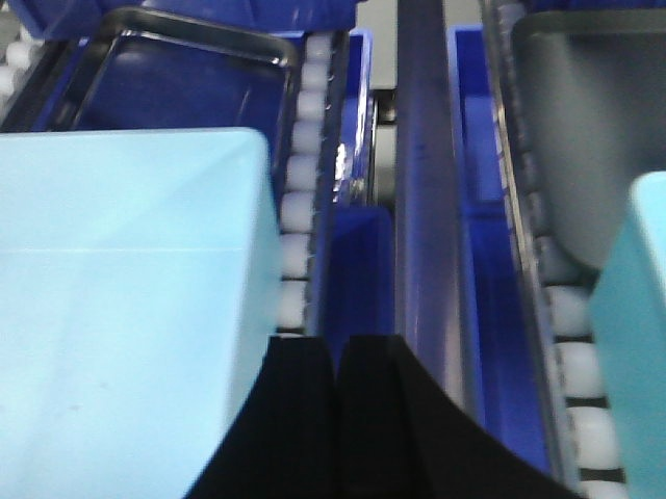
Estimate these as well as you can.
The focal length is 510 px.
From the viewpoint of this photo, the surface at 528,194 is three hundred sixty-six millimetres away.
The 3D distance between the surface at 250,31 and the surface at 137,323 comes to two hundred eighty-five millimetres.
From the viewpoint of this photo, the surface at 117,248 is three hundred thirty-nine millimetres away.
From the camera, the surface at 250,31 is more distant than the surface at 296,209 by one hundred two millimetres.
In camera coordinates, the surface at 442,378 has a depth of two hundred ninety millimetres.
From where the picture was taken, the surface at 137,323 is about three hundred twelve millimetres away.
